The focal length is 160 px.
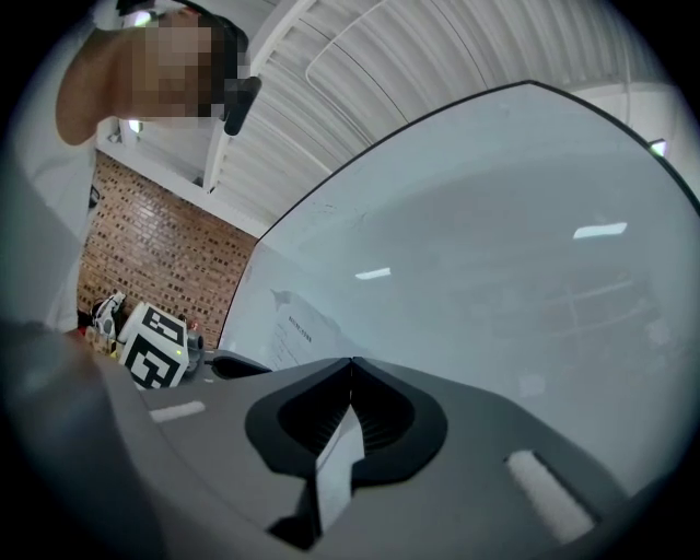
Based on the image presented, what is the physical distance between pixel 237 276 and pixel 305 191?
1.331 metres

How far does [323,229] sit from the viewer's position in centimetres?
31.2

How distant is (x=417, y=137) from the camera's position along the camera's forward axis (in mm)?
245

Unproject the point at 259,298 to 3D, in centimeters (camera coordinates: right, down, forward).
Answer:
(-24.1, 5.2, 39.9)

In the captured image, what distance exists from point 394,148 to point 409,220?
0.752 feet

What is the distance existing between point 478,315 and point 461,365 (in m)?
0.036

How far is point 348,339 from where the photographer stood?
158 mm

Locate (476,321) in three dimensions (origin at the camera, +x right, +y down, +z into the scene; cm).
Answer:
(8.4, 2.9, 9.5)

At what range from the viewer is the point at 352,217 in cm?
25.9

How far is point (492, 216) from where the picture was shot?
0.366 ft

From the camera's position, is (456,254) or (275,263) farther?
(275,263)

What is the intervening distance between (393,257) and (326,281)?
10.1 centimetres

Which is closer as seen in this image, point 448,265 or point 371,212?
point 448,265

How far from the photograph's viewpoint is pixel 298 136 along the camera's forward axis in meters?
1.238

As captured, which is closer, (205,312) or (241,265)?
(205,312)

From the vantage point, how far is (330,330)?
0.587 feet

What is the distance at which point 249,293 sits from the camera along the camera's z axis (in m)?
0.491
